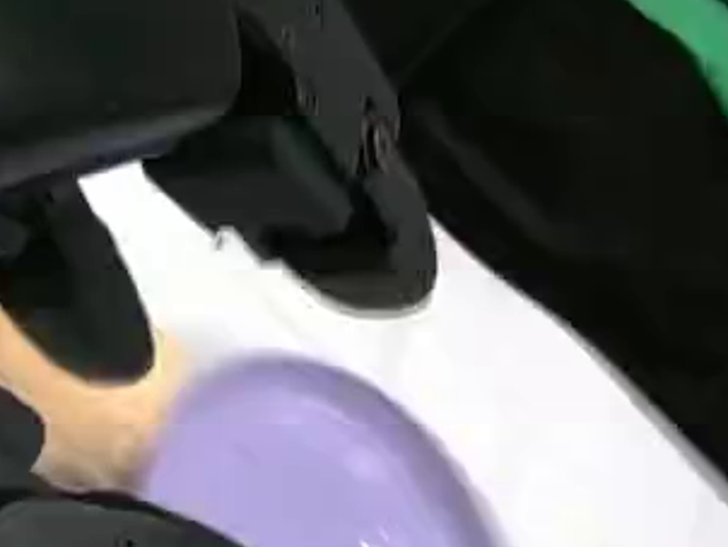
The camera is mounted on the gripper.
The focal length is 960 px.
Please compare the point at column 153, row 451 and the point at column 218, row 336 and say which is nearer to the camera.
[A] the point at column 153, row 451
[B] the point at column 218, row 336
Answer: A
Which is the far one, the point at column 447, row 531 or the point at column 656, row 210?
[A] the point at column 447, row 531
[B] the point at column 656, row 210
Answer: B
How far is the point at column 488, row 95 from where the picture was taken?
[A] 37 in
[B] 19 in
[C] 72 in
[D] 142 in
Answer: A
